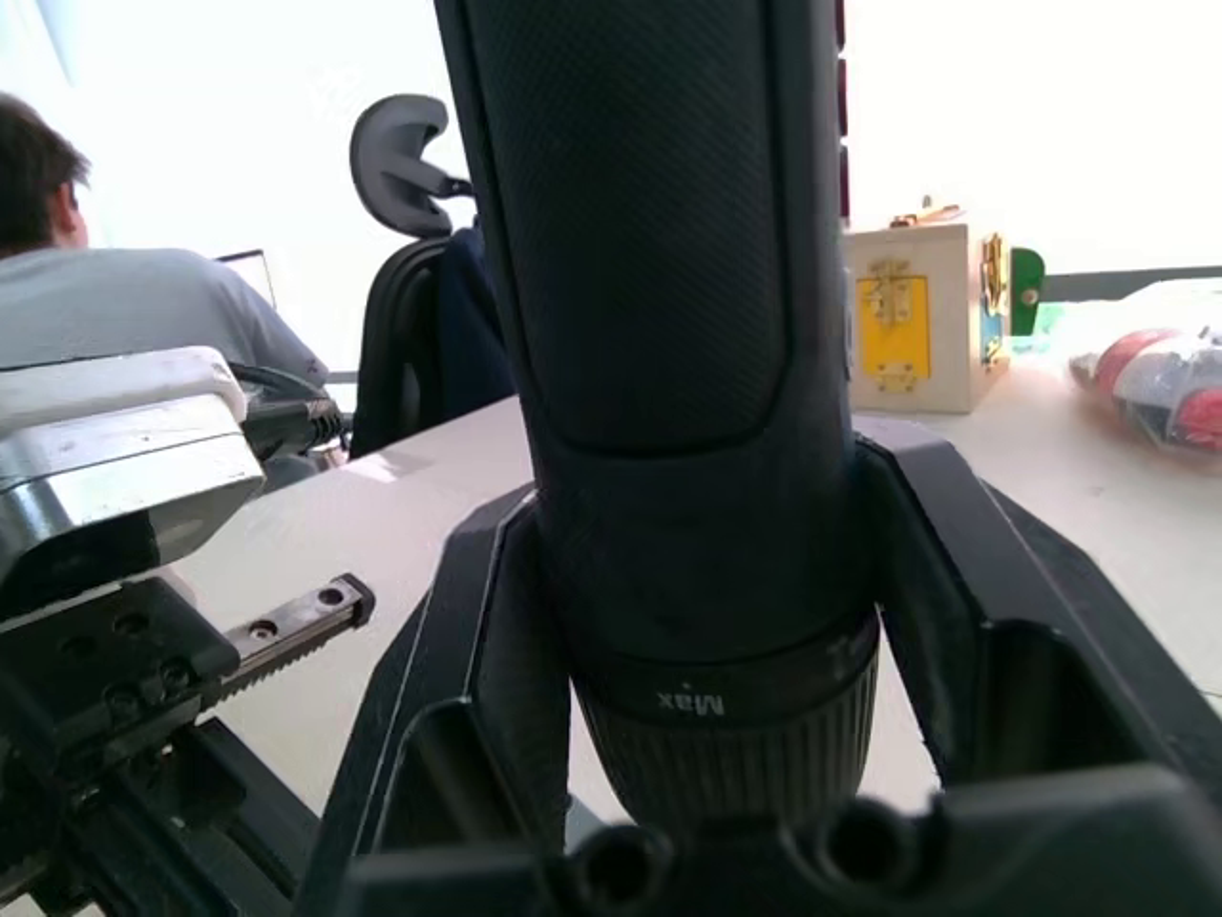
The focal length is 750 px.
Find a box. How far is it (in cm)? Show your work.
Pixel: (927, 281)
Edge pixels: (927, 224), (927, 411)
Apparent size = 411 - 224 = 187 px
Actual size ~ 12.7 cm
Depth = focal length * actual size / apparent size = 750 * 12.7 / 187 = 50.9 cm
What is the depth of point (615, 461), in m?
0.070
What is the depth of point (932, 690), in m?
0.065
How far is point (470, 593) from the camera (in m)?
0.071
